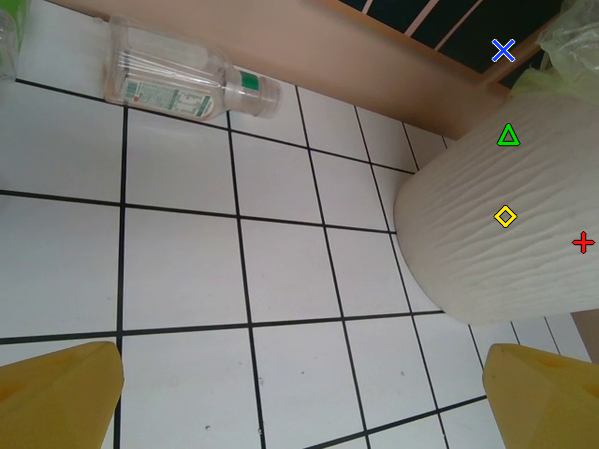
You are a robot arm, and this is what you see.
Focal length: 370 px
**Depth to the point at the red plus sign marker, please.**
Roughly 292 millimetres.

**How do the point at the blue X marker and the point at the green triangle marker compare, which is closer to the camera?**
The point at the green triangle marker is nearer the lens.

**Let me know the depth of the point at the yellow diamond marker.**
Close to 335 millimetres.

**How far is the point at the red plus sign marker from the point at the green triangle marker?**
My estimate is 118 millimetres.

